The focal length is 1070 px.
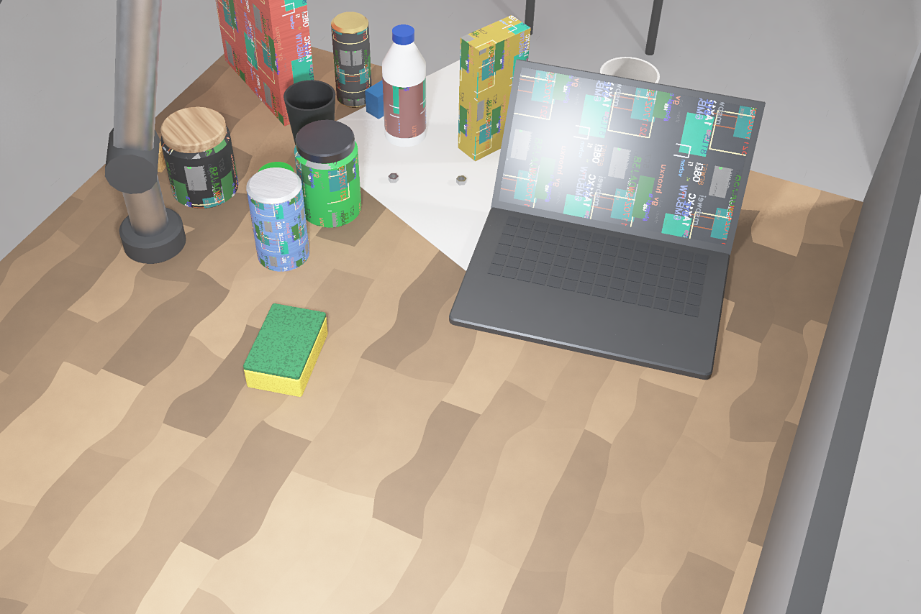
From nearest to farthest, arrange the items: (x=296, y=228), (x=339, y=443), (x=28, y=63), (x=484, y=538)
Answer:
1. (x=484, y=538)
2. (x=339, y=443)
3. (x=296, y=228)
4. (x=28, y=63)

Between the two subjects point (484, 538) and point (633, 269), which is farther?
point (633, 269)

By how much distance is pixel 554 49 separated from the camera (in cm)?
328.8

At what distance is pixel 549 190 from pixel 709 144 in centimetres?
21.1

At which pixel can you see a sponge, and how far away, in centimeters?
(286, 349), 122.0 centimeters

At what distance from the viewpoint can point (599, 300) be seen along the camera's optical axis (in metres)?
1.317

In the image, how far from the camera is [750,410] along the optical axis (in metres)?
1.220

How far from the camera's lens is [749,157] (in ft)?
4.421

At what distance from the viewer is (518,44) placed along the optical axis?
142.5cm

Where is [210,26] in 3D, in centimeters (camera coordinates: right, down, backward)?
(-77.7, -87.1, -333.6)

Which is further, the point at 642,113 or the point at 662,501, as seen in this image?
the point at 642,113

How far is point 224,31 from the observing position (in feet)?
5.303

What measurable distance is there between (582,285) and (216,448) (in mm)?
484

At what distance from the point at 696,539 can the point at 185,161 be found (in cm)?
77.8

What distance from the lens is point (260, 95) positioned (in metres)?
1.599

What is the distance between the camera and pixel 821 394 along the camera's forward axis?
1.003 meters

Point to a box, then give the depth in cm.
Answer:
(488, 83), 143.1 cm

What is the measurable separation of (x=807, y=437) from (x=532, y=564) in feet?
0.980

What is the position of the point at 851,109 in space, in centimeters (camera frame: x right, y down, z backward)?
(113.1, -57.1, -310.5)
